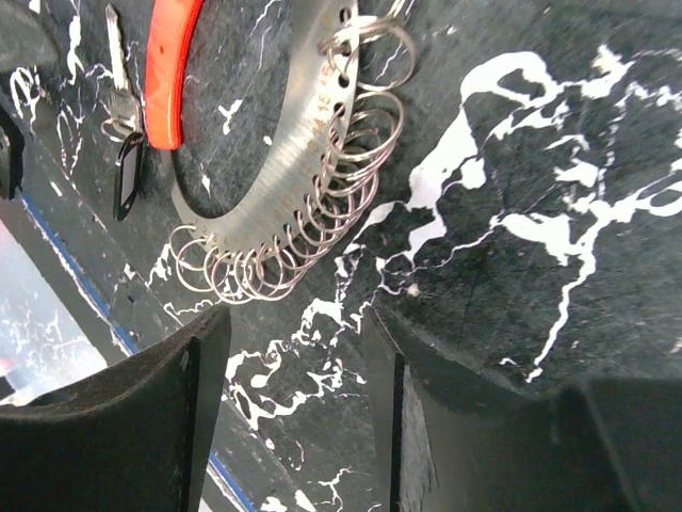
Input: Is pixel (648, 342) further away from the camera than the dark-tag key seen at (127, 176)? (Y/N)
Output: N.
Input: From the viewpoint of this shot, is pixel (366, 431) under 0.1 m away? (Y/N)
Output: N.
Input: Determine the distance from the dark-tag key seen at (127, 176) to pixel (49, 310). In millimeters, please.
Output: Approximately 238 mm.
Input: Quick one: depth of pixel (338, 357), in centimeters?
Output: The camera is 18.5 cm from pixel (338, 357).
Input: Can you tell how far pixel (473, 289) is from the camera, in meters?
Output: 0.139 m from the camera.
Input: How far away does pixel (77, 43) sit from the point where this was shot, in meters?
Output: Depth: 0.207 m.
